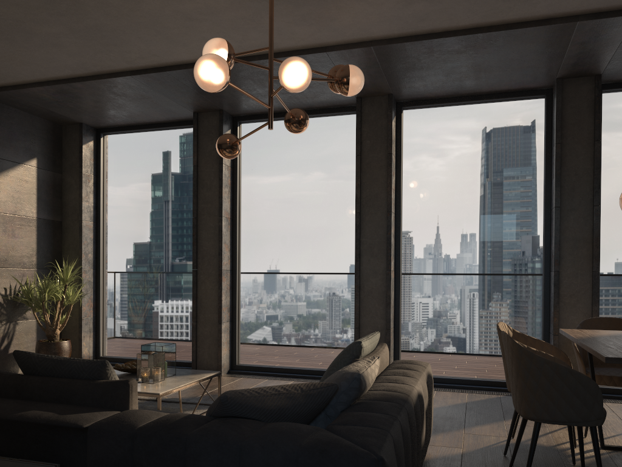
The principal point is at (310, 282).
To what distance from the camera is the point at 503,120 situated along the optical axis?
5.45 meters

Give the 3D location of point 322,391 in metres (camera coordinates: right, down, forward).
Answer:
(0.05, 0.45, 2.20)

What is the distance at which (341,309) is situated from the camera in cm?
596

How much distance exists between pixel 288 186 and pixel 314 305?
1395 millimetres

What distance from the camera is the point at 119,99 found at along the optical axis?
5.72 meters

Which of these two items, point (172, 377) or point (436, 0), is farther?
point (172, 377)

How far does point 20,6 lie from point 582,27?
4115mm

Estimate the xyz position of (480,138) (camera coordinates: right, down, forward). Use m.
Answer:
(1.74, -1.48, 5.51)

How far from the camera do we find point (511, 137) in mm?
5422

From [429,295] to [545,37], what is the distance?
8.52 feet

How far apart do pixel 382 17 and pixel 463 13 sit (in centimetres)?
58

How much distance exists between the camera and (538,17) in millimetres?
3954

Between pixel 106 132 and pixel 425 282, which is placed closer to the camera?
pixel 425 282

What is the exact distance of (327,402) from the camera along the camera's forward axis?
87.4 inches

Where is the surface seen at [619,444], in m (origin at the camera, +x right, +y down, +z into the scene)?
(2.12, 1.11, 3.69)

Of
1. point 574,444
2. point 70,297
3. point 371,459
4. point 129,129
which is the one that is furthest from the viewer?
point 129,129

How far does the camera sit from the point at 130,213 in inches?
266

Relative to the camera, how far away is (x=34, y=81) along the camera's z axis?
5353 millimetres

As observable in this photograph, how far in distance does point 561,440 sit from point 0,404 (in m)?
3.46

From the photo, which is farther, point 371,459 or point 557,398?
point 557,398

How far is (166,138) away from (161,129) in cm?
13

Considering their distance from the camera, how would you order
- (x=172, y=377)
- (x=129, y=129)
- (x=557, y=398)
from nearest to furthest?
1. (x=557, y=398)
2. (x=172, y=377)
3. (x=129, y=129)

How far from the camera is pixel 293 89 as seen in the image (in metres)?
2.98
